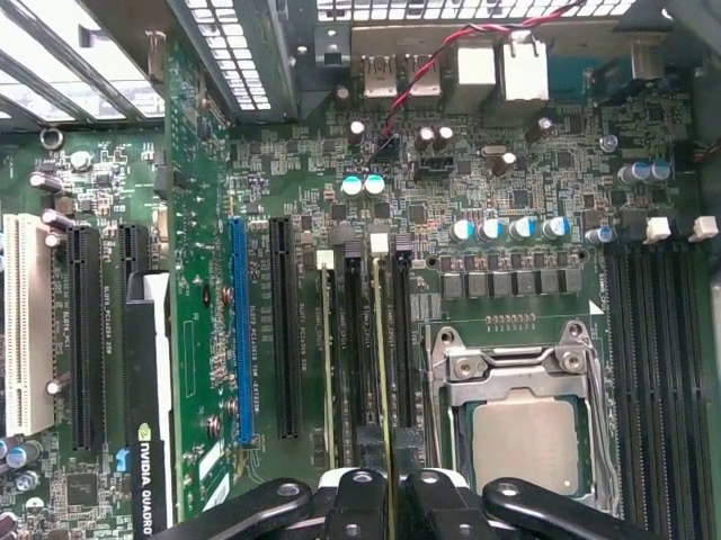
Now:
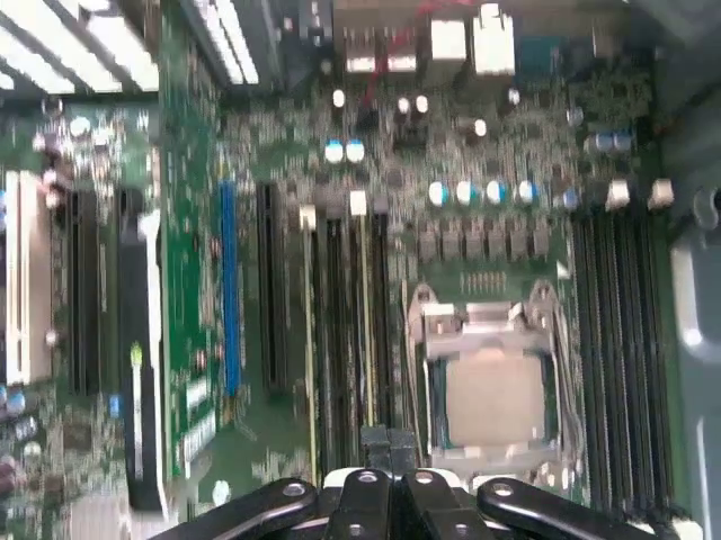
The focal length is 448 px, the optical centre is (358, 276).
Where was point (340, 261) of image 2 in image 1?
[359, 301]
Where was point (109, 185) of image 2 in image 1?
[113, 219]
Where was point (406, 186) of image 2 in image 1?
[428, 219]
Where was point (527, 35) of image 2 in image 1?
[559, 57]
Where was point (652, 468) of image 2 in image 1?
[694, 520]
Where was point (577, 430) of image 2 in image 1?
[611, 479]
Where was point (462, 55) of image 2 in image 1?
[491, 81]
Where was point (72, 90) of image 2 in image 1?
[72, 118]
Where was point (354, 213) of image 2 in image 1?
[374, 250]
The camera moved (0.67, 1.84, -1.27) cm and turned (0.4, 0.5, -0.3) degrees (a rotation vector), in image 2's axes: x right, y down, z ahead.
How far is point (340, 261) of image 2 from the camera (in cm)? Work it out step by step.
Same point in image 1: (359, 301)
Lens distortion: small
Corrected for the turn = (359, 301) rotated by (-0.4, -0.5, 0.3) degrees = (355, 304)
Disparity in y = 304 - 261 = 43 px
Pixels from centre = 304 - 276 = 28 px
Depth = (focal length * move down - pixels from centre * move ahead) / disparity = (448 * 1.84 - 28 * (-1.27)) / 43 = (824.32 - (-35.56)) / 43 = 859.88 / 43 = 20.0 cm
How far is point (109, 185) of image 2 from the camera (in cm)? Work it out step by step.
Same point in image 1: (113, 219)
Lens distortion: small
Corrected for the turn = (113, 219) rotated by (-0.4, -0.5, 0.3) degrees = (108, 221)
Disparity in y = 221 - 185 = 36 px
Pixels from centre = 221 - 276 = -55 px
Depth = (focal length * move down - pixels from centre * move ahead) / disparity = (448 * 1.84 - (-55) * (-1.27)) / 36 = (824.32 - 69.85) / 36 = 754.47 / 36 = 21.0 cm
